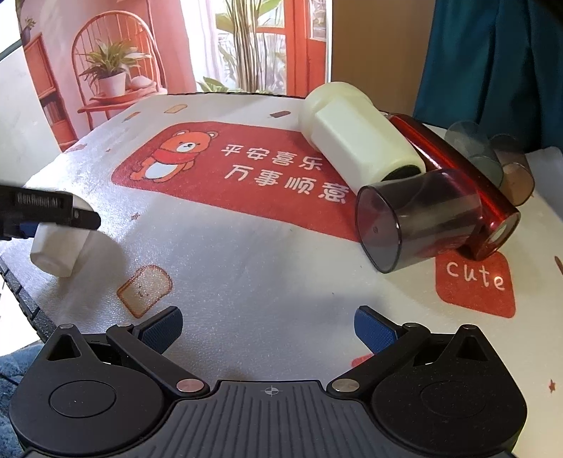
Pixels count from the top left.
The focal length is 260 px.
estimated 3D distance, the surface at (427, 242) to the surface at (236, 113) (millimeters): 368
depth to the surface at (427, 242) (millimeters): 163
the surface at (110, 188) camera depth (millimeters): 283
sensor-to-surface at (472, 166) distance (millimeters): 198
the surface at (236, 113) depth value (millimeters): 414
the surface at (182, 213)/the surface at (212, 126) farther from lens: surface at (212, 126)
